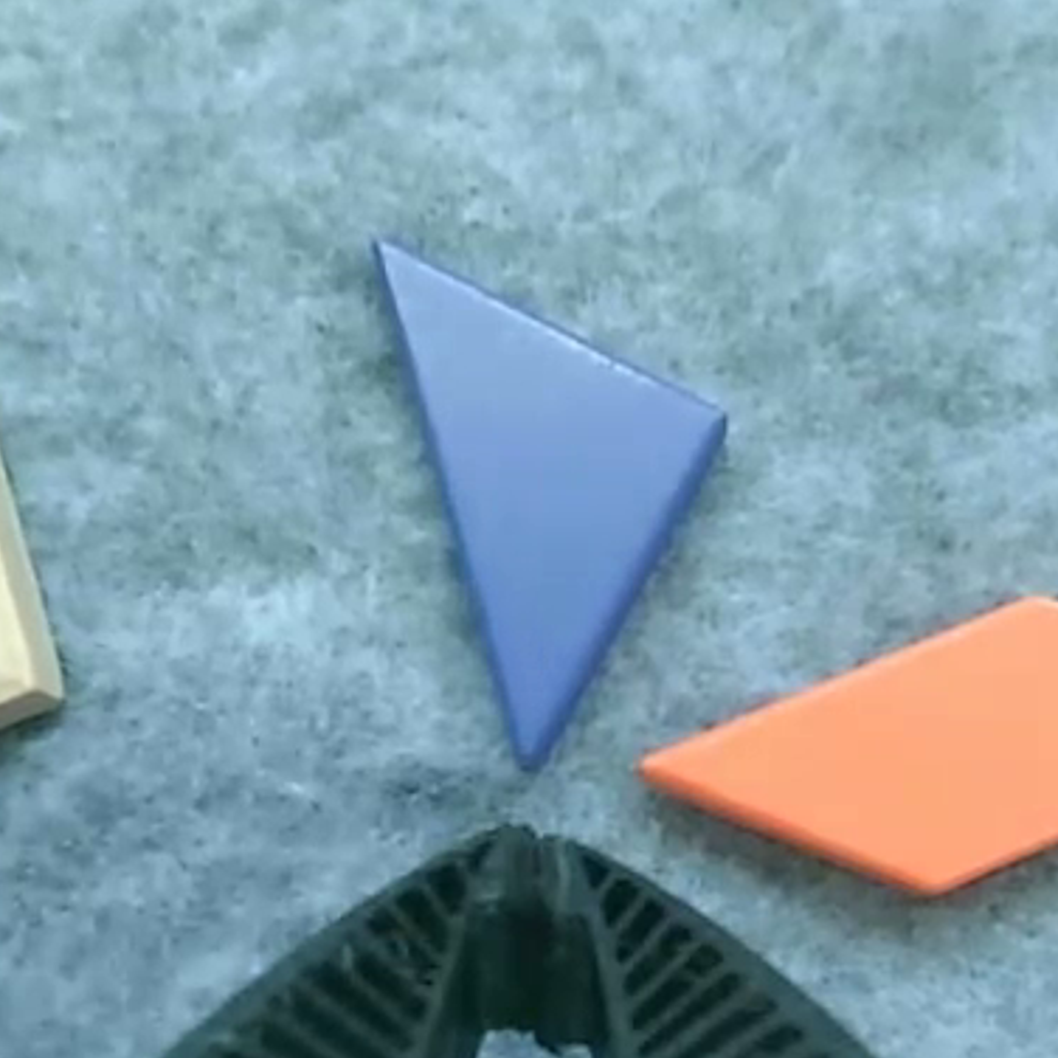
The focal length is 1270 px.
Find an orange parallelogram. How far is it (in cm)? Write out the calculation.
Pixel: (983, 741)
Edge pixels: (941, 630), (1034, 854)
Span in pixels = √((1034 − 941)² + (854 − 630)²) = 243 px
True span ≈ 2.5 cm
Depth = focal length × true span / span in pixels = 1270 × 2.5 / 243 = 13.1 cm
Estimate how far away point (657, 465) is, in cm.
14.3
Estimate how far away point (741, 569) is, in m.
0.15
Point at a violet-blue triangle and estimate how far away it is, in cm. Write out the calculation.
Pixel: (547, 488)
Edge pixels: (444, 508), (723, 430)
Span in pixels = √((723 − 444)² + (508 − 430)²) = 290 px
True span ≈ 3.3 cm
Depth = focal length × true span / span in pixels = 1270 × 3.3 / 290 = 14.5 cm
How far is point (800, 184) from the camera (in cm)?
15.8
